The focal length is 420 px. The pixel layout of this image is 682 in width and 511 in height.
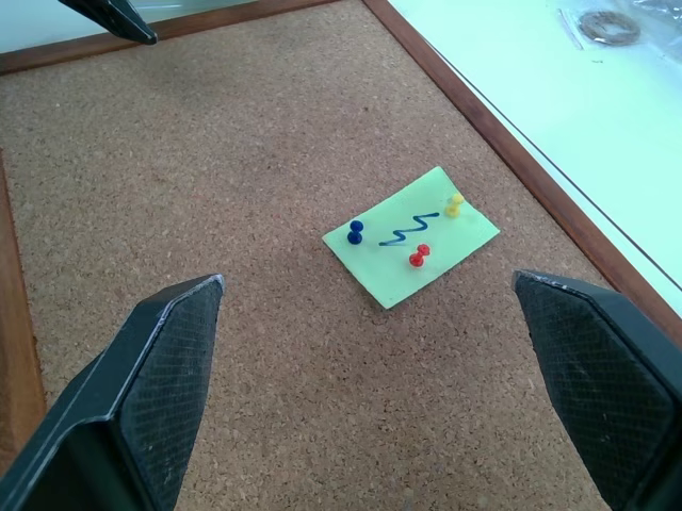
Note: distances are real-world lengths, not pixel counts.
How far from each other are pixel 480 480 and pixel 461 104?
0.22 metres

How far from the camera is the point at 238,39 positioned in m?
0.30

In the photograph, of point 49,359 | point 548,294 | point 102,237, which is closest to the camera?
point 548,294

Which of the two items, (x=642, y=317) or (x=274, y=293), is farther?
(x=274, y=293)

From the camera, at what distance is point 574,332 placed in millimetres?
78

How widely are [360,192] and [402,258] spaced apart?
0.05m

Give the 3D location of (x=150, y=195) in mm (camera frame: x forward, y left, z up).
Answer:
(227, 100, 32)

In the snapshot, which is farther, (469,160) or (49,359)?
(469,160)

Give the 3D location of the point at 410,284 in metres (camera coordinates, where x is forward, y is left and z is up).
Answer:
(0.210, -0.037, -0.015)

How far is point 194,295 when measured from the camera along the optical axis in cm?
8.4

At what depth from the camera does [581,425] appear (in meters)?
0.08

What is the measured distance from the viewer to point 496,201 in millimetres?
240

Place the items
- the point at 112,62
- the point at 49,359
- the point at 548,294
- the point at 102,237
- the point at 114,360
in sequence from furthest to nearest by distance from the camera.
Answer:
the point at 112,62
the point at 102,237
the point at 49,359
the point at 548,294
the point at 114,360

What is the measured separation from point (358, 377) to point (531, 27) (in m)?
0.31

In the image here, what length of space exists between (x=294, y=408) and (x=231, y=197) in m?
0.12

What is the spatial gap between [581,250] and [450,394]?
113 millimetres

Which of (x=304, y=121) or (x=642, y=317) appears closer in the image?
(x=642, y=317)

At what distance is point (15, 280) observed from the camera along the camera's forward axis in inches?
7.69

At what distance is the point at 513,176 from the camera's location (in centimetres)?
25.1

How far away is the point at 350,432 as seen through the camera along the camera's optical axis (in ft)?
0.57

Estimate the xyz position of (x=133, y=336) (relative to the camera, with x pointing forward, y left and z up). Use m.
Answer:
(0.069, 0.033, -0.013)

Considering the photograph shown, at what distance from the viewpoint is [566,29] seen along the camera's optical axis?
0.34 metres

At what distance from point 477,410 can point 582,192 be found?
0.15 m
